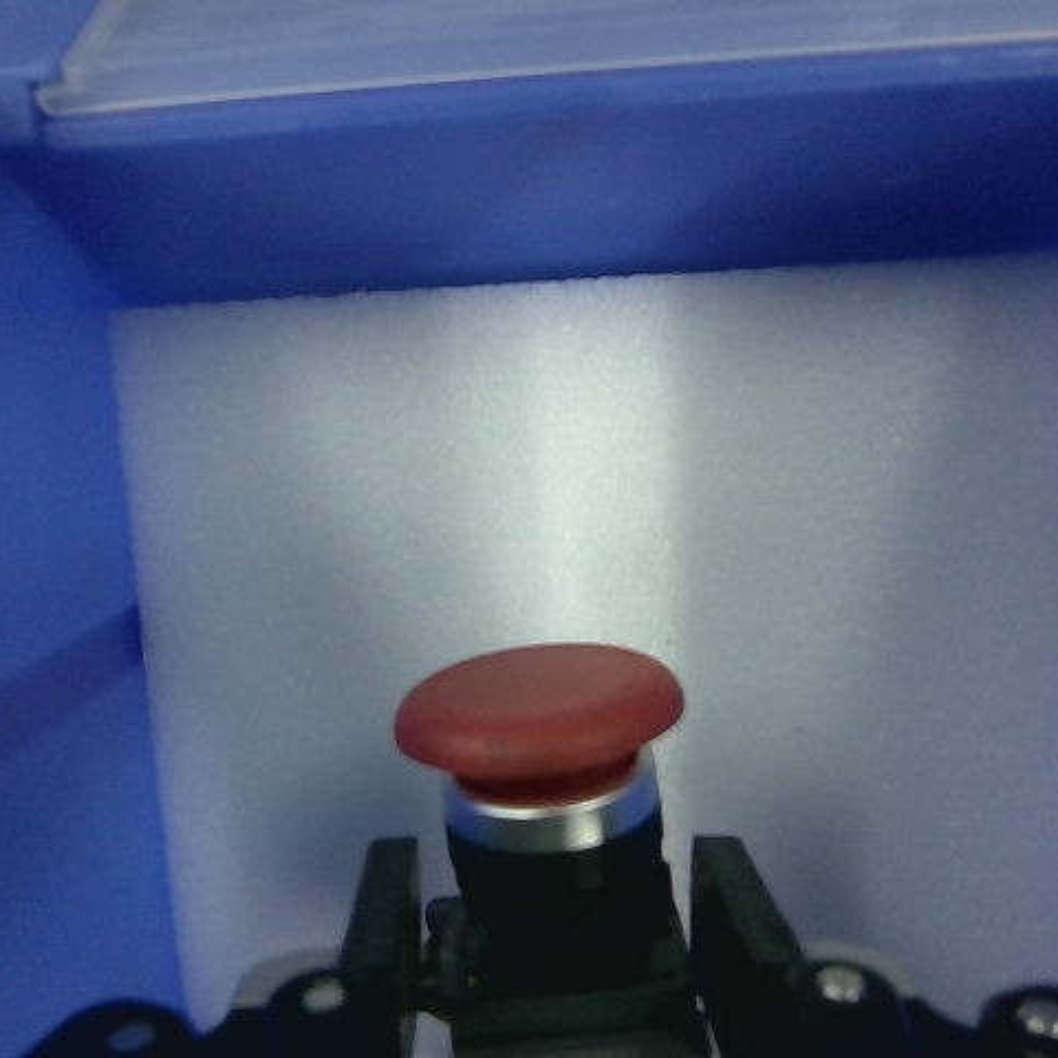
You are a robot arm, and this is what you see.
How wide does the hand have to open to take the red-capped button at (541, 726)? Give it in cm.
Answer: 3.9 cm
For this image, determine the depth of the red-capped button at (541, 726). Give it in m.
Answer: 0.136 m
